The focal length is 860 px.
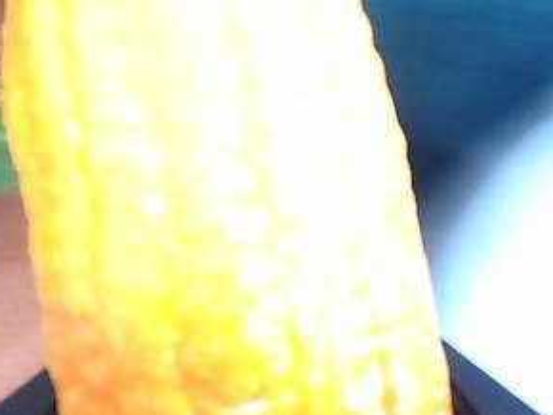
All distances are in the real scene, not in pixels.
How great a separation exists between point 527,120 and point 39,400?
0.299m

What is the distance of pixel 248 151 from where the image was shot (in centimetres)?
8.3

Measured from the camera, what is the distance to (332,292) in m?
0.083

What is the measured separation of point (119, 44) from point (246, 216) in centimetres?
2.1

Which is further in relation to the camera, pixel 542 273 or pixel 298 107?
pixel 542 273

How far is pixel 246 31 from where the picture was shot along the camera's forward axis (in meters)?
0.085

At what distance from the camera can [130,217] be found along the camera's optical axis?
0.271 ft

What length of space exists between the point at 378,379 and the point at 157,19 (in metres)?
0.041

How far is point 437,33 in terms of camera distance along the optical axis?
13.85 inches

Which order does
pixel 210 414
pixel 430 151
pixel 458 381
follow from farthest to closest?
pixel 430 151
pixel 458 381
pixel 210 414

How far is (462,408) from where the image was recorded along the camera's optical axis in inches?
3.97

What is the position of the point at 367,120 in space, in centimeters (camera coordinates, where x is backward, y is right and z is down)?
(-9.0, 0.9, -0.9)

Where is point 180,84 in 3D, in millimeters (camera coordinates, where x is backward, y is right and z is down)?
(-83, -9, -12)

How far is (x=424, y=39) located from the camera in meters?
0.349

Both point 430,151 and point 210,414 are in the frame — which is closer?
point 210,414

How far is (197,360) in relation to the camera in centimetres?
8.1

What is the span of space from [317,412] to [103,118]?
34 mm

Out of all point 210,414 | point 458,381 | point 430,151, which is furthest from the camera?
point 430,151

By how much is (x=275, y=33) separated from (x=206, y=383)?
1.36 inches

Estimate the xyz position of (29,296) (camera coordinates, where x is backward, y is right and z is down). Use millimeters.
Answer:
(-273, -78, 28)

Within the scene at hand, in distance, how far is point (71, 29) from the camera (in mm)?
84

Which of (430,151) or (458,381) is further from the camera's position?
(430,151)
